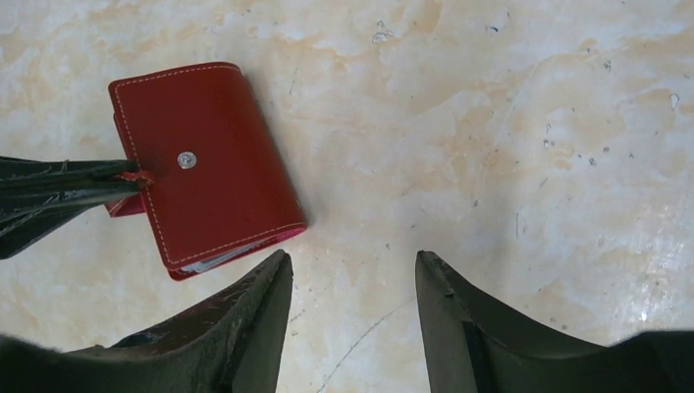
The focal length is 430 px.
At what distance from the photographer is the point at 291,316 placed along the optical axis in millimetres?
250

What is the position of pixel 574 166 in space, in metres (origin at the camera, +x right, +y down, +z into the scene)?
(0.103, -0.014, 0.187)

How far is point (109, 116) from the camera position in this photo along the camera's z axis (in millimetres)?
313

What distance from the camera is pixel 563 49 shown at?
189 millimetres

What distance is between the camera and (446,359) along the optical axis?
0.099m

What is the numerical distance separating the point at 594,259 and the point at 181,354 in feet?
0.595

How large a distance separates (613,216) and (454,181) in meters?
0.072

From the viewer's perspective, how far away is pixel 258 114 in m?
0.250

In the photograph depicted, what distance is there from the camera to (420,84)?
21.7 cm

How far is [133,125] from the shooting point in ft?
0.708

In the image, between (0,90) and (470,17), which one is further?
(0,90)

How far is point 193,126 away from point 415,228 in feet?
0.416

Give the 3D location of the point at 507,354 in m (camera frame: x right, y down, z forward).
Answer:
(0.023, 0.023, 0.060)

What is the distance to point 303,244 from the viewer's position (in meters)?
0.246

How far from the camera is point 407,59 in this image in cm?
22.0

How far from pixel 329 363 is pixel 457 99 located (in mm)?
159

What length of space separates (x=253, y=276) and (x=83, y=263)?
0.892 feet

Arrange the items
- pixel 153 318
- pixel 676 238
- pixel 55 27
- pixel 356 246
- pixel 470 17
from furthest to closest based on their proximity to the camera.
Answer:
1. pixel 55 27
2. pixel 153 318
3. pixel 356 246
4. pixel 470 17
5. pixel 676 238

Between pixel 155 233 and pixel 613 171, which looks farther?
pixel 155 233

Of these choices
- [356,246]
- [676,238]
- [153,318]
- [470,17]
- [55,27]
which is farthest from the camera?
[55,27]

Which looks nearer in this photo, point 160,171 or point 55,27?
point 160,171

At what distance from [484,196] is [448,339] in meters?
0.120

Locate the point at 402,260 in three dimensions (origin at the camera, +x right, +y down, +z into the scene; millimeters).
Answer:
(29, 34, 221)
